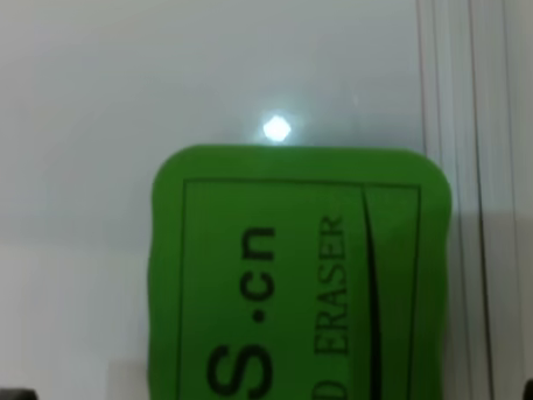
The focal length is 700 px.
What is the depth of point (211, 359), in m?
0.151
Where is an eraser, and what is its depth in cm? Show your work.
Pixel: (293, 345)
Endpoints: (149, 331), (442, 336)
Size in the image = √((442 - 149)² + (336 - 331)²) = 293 px
True size ≈ 6.2 cm
Depth = focal length · true size / size in the image = 700 · 6.2 / 293 = 14.8 cm
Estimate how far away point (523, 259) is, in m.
0.165
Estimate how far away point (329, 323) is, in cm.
14.7
